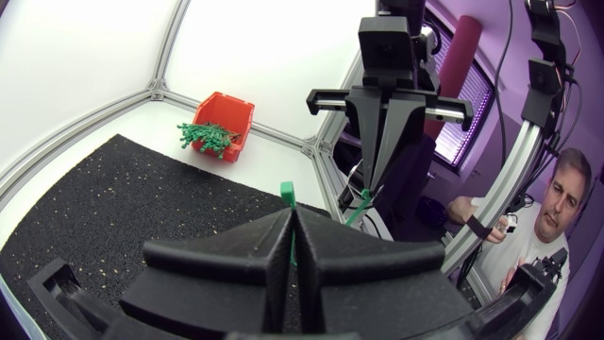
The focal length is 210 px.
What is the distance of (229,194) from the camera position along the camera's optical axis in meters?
0.44

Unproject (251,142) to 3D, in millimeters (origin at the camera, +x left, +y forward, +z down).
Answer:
(146, 740, -42)

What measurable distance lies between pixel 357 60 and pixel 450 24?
2613mm

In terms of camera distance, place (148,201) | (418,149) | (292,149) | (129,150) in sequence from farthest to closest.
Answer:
(418,149)
(292,149)
(129,150)
(148,201)

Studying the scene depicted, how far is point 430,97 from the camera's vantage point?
0.15 metres

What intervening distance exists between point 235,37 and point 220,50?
75 mm

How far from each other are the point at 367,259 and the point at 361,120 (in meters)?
0.14

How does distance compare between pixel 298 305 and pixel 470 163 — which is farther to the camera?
pixel 470 163

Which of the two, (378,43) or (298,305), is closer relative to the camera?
(378,43)

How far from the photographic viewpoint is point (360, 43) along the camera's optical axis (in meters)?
0.16

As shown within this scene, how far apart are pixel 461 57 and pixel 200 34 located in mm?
2570

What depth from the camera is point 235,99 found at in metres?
0.68

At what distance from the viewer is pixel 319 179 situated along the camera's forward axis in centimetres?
68.3

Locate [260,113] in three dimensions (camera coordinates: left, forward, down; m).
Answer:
(0.130, 0.820, -0.158)

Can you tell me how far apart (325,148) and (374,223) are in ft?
1.27

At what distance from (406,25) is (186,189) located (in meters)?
0.43

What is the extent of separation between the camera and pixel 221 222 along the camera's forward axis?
0.36 meters

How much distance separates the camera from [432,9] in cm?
185.0

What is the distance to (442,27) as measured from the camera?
2.05 meters

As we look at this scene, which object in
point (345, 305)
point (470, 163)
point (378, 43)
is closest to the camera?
point (345, 305)

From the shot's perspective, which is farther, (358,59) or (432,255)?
(358,59)

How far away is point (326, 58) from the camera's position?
739 mm

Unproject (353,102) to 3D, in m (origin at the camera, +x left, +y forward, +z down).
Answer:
(-0.050, 0.170, -0.043)
